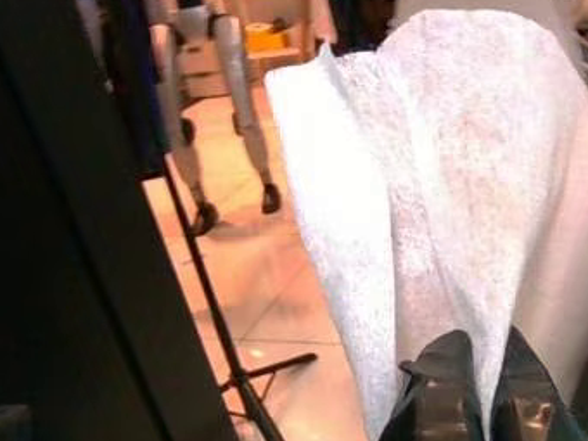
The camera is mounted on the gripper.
(1) Looking at this photo, would you say the spot at (x=398, y=338) is nearer to the camera than the spot at (x=419, y=51)? Answer yes or no.
Solution: yes
(2) Let me check the distance from the white paper tissue at (x=453, y=198) to the spot at (x=505, y=115).
Solution: Estimated: 2.2 cm.
(3) distance camera the white paper tissue at (x=453, y=198)
Solution: Depth: 11.0 cm.
(4) The spot at (x=505, y=115) or the spot at (x=25, y=161), farther from camera?
Solution: The more distant is the spot at (x=25, y=161).
